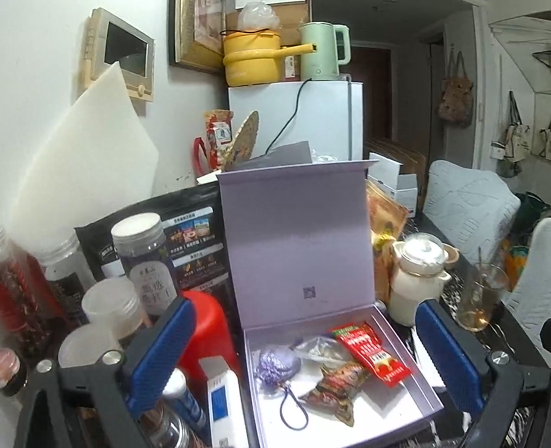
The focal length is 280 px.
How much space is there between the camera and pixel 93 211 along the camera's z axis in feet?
1.167

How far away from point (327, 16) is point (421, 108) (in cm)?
157.0

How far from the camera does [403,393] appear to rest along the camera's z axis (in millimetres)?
310

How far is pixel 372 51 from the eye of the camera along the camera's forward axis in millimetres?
3115

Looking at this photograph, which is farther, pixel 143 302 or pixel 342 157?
pixel 342 157

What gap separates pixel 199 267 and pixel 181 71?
2.092 ft

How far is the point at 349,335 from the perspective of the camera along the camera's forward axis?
1.218 ft

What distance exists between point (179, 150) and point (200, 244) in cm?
47.0

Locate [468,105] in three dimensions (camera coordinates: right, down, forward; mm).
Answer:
(1462, -919, 1578)

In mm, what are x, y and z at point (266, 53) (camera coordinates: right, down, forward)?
(-46, -603, 841)

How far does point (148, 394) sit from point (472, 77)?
2.381 m

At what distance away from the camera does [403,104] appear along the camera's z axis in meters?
3.156

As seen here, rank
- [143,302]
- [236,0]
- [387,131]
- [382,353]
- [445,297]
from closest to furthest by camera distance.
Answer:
[143,302]
[382,353]
[445,297]
[236,0]
[387,131]

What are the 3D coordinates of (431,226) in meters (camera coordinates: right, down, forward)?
(0.506, 0.008, 0.791)

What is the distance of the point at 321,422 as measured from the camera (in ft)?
0.964

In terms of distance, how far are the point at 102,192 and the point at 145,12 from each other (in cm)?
45.3

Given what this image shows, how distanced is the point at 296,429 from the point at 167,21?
92.7cm

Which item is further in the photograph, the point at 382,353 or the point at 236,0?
the point at 236,0

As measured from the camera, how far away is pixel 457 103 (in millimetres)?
1687

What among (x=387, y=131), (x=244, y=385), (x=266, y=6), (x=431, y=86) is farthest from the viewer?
(x=387, y=131)

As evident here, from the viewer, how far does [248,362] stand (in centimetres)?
35.0

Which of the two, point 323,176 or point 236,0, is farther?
point 236,0

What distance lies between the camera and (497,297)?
338 mm
